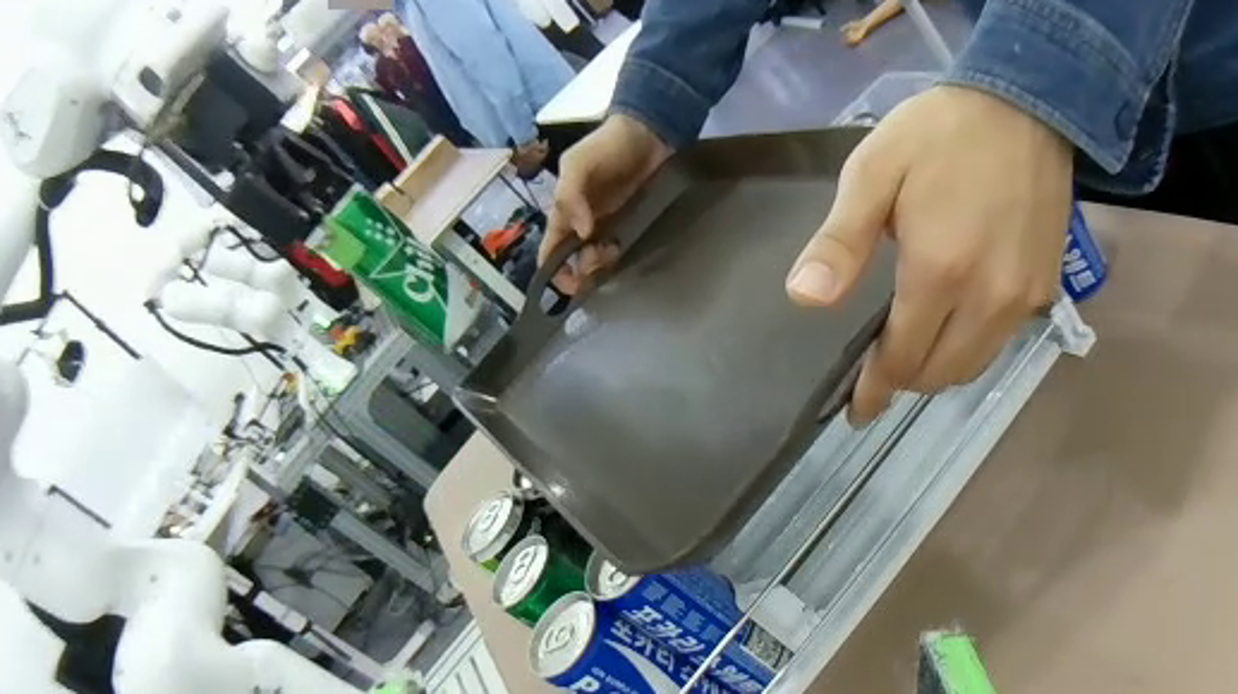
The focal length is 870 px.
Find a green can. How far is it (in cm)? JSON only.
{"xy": [532, 577], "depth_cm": 50.8}
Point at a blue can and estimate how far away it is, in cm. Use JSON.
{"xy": [575, 654], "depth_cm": 43.7}
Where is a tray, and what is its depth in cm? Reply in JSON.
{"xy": [666, 398], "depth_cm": 50.1}
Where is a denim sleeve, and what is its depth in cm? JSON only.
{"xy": [1076, 37], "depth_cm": 31.0}
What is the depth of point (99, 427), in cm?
245.0
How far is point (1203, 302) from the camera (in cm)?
49.3
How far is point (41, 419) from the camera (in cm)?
235.0
